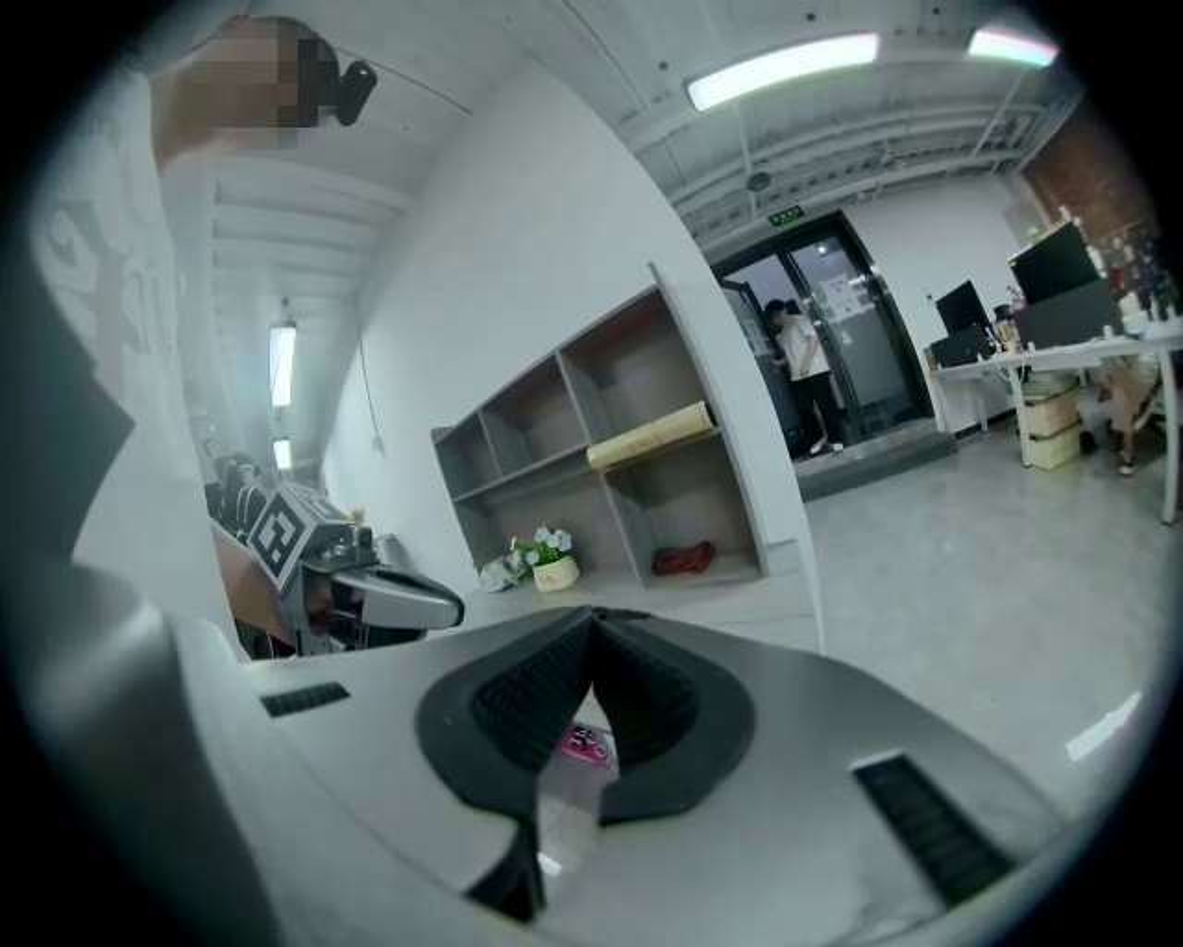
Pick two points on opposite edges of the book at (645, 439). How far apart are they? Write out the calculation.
Physical span ~ 22.3 cm
Endpoints: (589, 460), (710, 416)
Apparent span = sqrt((710 - 589)**2 + (460 - 416)**2) = 129 px
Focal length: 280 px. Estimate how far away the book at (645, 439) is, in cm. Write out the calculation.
Distance = focal length * physical span / apparent span = 280 * 22.3 / 129 = 48.4 cm
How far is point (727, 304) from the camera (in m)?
0.495
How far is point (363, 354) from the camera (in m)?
1.545
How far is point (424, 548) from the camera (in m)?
1.469
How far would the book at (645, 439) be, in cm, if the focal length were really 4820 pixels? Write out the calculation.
Distance = focal length * physical span / apparent span = 4820 * 22.3 / 129 = 833.2 cm
